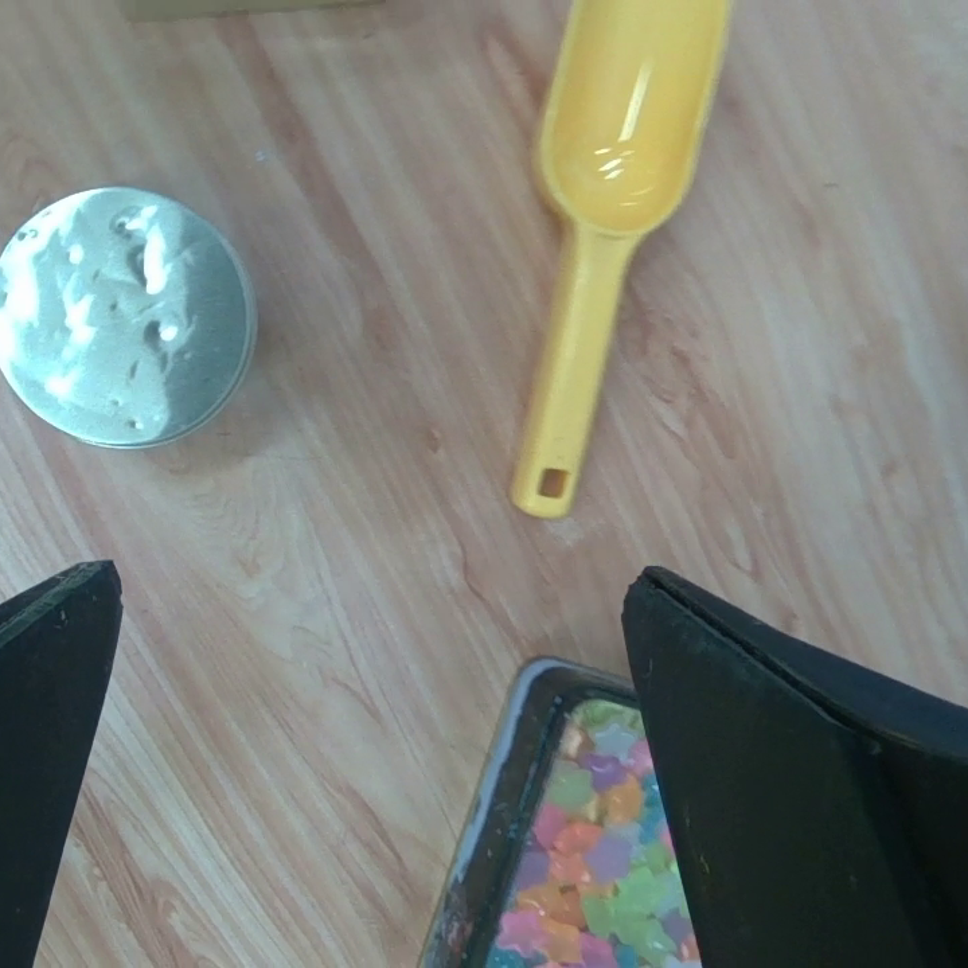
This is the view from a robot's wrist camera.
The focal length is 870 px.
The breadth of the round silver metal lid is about 3 inches.
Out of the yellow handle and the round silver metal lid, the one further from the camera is the yellow handle.
